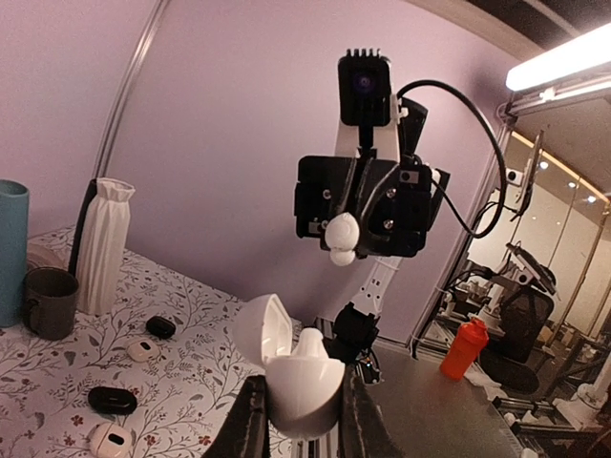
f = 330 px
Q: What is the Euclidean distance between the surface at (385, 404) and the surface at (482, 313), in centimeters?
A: ~94.4 cm.
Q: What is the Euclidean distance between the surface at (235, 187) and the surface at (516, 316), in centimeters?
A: ~220.6 cm.
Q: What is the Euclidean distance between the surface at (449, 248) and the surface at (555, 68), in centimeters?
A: ~53.4 cm.
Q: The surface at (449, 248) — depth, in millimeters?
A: ~824 mm.
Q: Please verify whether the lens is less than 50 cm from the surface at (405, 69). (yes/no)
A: No.
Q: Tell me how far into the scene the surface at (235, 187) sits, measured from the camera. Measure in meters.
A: ~0.827 m.
